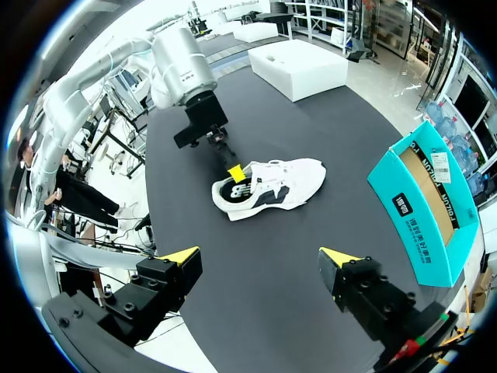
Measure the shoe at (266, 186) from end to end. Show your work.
Real span ≈ 28.0 cm
Opposite edges: (213, 197), (325, 174)
Span in the image = sqrt((325 - 213)^2 + (197 - 174)^2) = 114 px
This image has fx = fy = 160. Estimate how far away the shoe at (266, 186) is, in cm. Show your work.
Depth = focal length * real span / span in the image = 160 * 28.0 / 114 = 39.3 cm
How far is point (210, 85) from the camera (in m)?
0.252
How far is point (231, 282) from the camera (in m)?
0.372
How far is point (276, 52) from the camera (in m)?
0.543
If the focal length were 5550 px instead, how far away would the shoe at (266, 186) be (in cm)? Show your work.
Depth = focal length * real span / span in the image = 5550 * 28.0 / 114 = 1363.2 cm
